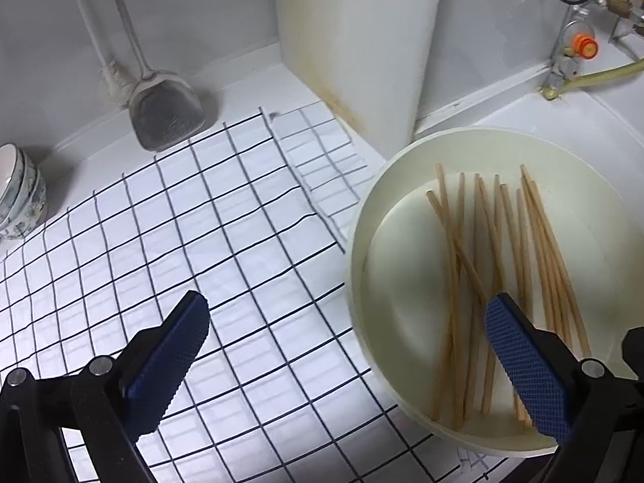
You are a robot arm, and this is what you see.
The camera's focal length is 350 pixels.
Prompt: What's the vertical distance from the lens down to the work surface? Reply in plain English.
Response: The lens's height over the work surface is 12in.

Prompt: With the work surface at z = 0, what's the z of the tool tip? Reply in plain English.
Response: To bring its tips level with the work surface, the hand must descend 7in.

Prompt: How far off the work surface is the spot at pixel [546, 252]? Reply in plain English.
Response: Measured up from the work surface, the spot at pixel [546, 252] is at 1in.

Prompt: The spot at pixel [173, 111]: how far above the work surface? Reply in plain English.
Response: Measured up from the work surface, the spot at pixel [173, 111] is at 2in.

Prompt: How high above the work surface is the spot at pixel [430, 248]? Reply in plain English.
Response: Relative to the work surface, the height of the spot at pixel [430, 248] is 1in.

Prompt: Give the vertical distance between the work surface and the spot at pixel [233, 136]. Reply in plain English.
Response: Relative to the work surface, the height of the spot at pixel [233, 136] is 1in.

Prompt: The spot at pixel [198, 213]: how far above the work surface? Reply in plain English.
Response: Relative to the work surface, the height of the spot at pixel [198, 213] is 0in.

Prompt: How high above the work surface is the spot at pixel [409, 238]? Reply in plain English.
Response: Measured up from the work surface, the spot at pixel [409, 238] is at 1in.

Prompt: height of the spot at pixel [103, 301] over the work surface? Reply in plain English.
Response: Measured up from the work surface, the spot at pixel [103, 301] is at 0in.

